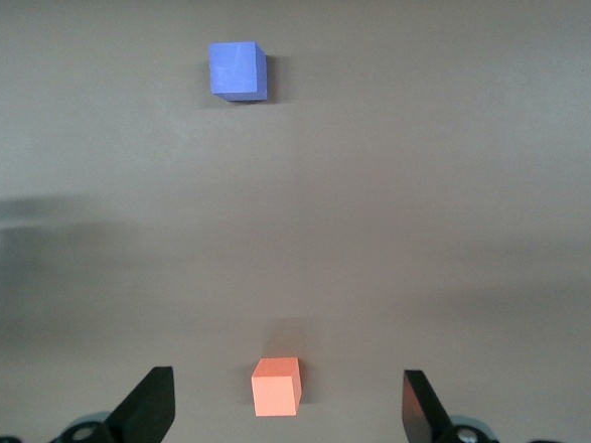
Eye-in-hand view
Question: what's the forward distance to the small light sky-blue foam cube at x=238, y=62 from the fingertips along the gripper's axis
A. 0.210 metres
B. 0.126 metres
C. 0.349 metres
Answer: C

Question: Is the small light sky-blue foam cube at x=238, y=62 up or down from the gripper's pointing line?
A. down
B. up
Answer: B

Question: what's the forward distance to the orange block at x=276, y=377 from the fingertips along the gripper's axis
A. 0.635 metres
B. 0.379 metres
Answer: B

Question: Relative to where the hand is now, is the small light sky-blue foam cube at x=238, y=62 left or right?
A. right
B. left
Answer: B

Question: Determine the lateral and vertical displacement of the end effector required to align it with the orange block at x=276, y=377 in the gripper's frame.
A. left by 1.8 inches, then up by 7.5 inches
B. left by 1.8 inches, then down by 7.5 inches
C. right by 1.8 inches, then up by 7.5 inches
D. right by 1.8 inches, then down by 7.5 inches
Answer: B

